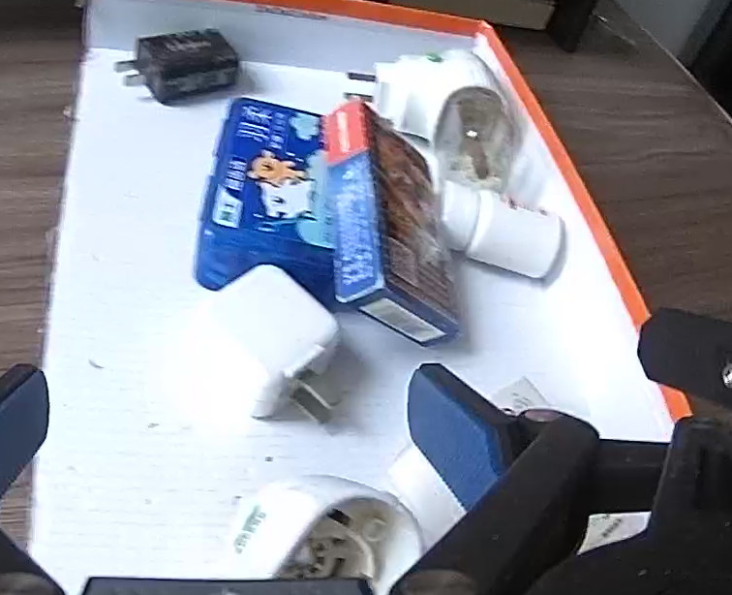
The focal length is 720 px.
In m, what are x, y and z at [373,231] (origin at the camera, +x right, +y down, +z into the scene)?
(0.003, -0.024, 0.259)

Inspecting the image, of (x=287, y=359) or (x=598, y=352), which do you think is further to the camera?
(x=598, y=352)

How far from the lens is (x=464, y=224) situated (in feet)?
1.044

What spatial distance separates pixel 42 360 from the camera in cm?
24.2

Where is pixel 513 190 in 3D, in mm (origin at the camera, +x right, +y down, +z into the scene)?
(79, -54, 372)

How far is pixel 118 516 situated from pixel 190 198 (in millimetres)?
150

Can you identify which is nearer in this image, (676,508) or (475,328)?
(676,508)

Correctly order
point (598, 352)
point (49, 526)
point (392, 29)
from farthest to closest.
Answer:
point (392, 29)
point (598, 352)
point (49, 526)

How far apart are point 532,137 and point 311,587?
1.071 feet

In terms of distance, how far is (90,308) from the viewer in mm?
260

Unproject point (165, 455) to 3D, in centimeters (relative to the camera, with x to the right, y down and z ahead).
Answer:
(-6.6, 5.5, 23.4)

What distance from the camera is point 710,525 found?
74mm

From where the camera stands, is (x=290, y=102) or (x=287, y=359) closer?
(x=287, y=359)

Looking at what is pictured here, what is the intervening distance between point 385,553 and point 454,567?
0.124 metres

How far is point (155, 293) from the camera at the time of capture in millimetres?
275

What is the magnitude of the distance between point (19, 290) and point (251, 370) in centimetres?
10.0

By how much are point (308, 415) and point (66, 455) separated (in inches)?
3.37

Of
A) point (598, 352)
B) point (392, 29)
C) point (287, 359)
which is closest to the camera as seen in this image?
point (287, 359)

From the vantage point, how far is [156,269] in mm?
281

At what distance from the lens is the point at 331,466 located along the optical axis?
0.252m

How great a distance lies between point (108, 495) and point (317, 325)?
0.092 metres

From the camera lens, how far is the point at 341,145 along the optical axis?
28.4cm

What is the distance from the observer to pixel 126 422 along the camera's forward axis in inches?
9.33
